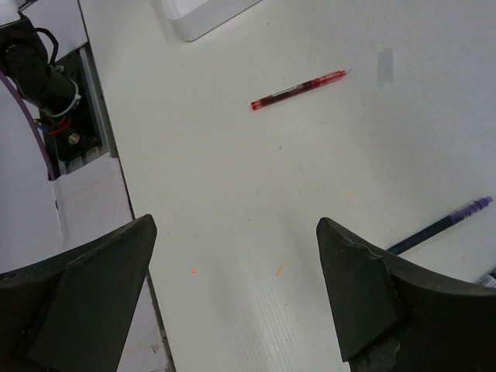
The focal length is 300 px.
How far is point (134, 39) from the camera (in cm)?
48.3
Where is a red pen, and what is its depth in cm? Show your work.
Pixel: (335, 77)
Edges: (251, 106), (350, 70)
Size in pixels = sqrt((350 - 251)**2 + (106 - 70)**2) = 105 px
True size ~ 12.4 cm
Distance from the camera = focal length * true size / size in pixels = 300 * 12.4 / 105 = 35.4 cm
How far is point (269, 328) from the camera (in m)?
0.30
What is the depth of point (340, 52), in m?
0.37
